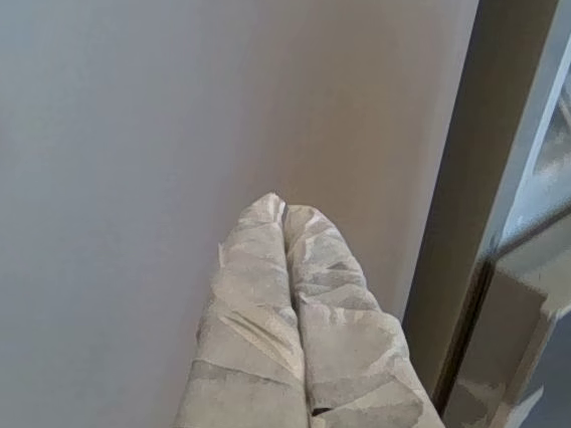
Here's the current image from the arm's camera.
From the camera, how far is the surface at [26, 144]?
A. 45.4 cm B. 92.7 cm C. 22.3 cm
C
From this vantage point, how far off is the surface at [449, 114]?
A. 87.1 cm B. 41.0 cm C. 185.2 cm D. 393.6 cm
B
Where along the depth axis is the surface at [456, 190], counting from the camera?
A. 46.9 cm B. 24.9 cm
A
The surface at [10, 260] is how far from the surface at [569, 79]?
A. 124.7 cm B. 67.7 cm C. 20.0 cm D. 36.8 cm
D
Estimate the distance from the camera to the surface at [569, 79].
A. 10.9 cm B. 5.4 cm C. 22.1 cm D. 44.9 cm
D
